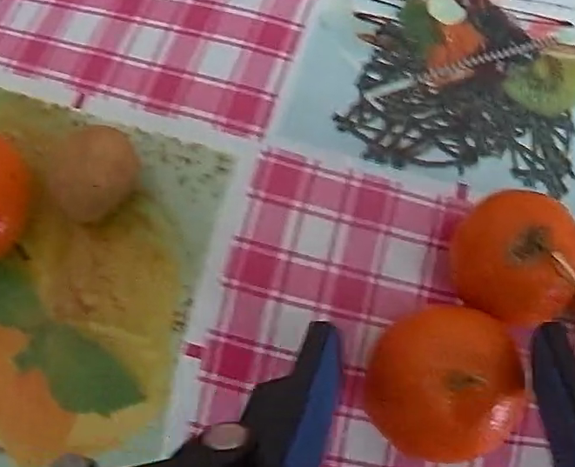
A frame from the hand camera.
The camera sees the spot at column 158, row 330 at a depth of 0.145 m.
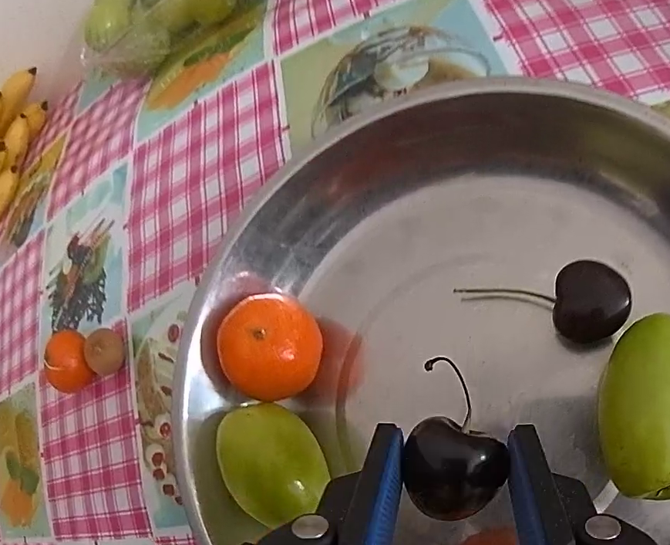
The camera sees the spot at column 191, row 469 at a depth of 0.171 m.
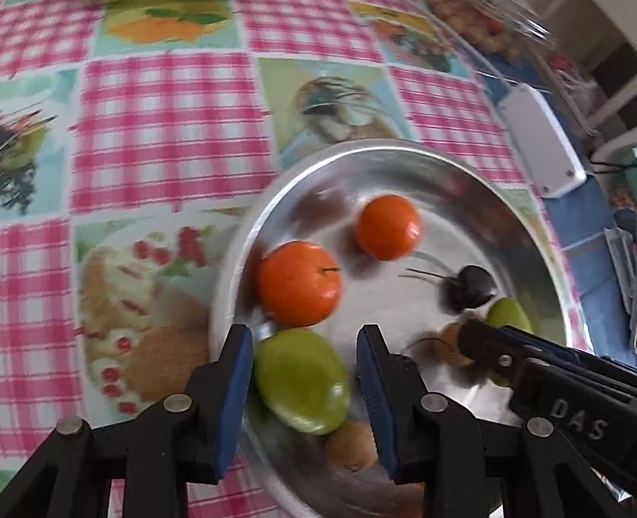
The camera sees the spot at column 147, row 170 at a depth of 0.187 m.
